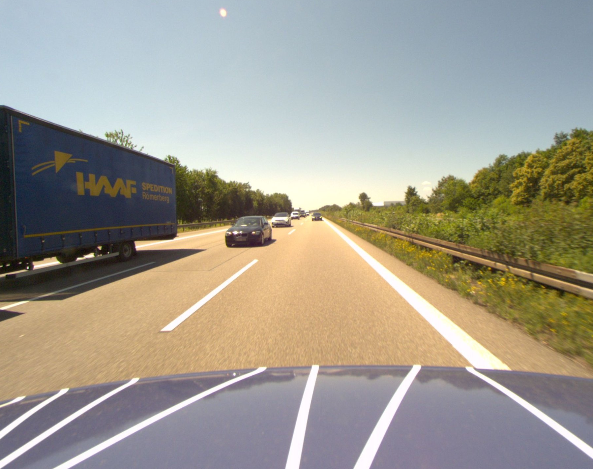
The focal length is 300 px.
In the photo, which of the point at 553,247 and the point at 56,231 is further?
the point at 56,231

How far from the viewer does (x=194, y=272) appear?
899 cm

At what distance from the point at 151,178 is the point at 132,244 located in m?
2.79

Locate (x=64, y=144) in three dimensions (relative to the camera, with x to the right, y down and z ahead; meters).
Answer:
(-6.09, -2.39, 8.21)

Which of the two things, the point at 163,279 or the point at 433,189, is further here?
the point at 433,189

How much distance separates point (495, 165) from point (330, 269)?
69.3 metres

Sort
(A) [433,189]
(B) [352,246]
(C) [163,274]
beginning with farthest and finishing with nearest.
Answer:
(A) [433,189] > (B) [352,246] > (C) [163,274]

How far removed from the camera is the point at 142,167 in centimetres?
1180

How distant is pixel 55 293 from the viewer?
7335 mm

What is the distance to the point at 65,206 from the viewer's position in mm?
8246

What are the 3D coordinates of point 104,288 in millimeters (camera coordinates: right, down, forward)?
(-4535, 1249, 7573)

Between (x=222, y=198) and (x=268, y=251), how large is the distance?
4584 centimetres

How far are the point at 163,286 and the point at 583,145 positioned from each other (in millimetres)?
57298

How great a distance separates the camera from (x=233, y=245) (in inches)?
555

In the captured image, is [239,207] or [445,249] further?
[239,207]

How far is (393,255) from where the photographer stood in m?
10.0

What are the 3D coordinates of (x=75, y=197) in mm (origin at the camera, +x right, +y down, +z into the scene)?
(-5983, -1051, 8561)

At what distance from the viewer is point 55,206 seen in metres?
7.94

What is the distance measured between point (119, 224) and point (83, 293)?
3.73 meters

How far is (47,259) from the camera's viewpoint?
25.6 feet

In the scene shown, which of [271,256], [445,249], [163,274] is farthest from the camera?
[271,256]

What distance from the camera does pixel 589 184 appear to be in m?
36.6

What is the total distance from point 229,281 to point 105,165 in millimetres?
5853
